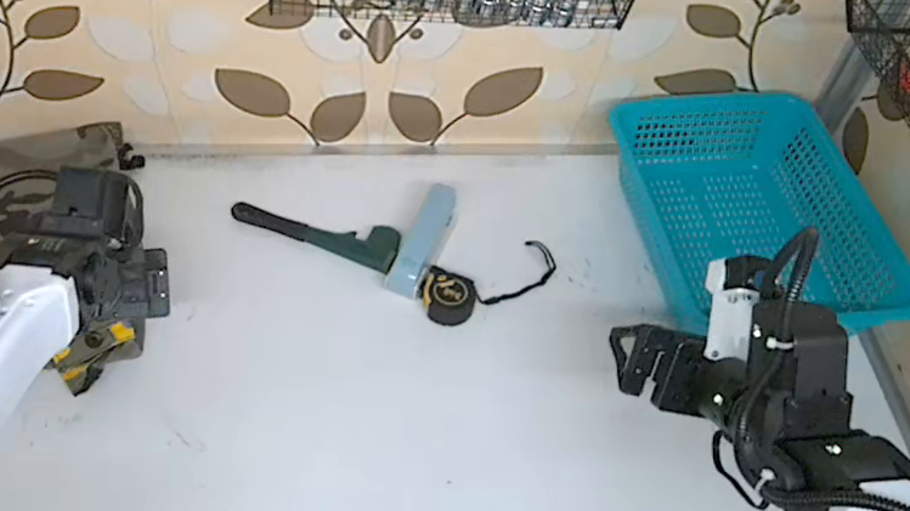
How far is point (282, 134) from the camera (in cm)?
124.1
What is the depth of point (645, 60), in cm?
115.4
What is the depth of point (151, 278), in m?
0.86
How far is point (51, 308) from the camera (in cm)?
61.2
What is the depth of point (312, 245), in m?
1.13
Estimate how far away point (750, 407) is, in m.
0.66
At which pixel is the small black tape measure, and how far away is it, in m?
(447, 297), 1.039 m
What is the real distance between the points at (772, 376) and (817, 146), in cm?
57.3
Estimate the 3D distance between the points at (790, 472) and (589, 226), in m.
0.56
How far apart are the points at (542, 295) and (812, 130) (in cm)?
40.3
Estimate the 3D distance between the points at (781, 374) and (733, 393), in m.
0.07
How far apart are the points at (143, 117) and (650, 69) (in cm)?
67.8
